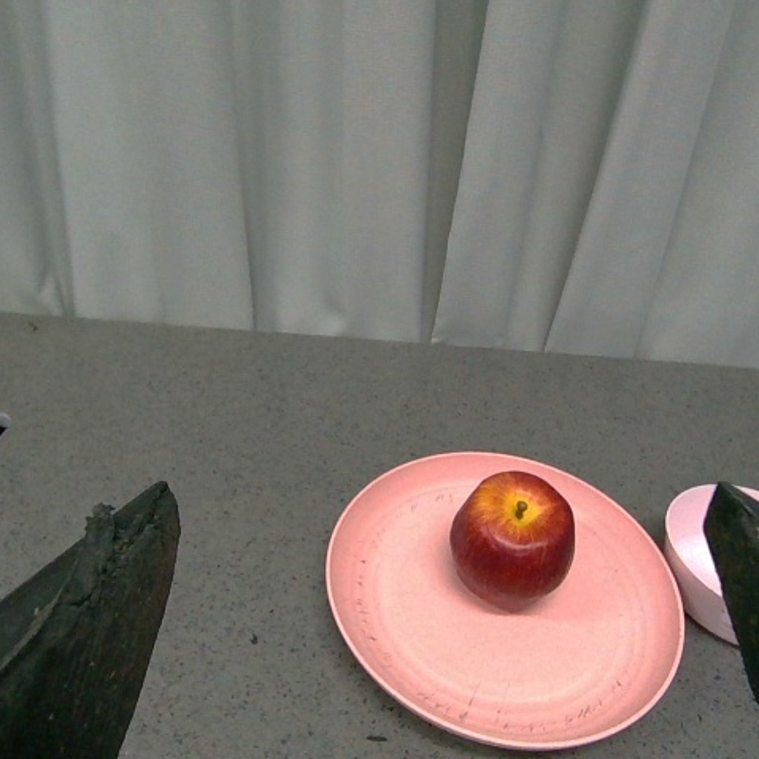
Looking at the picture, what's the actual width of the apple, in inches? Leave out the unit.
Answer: 2.9
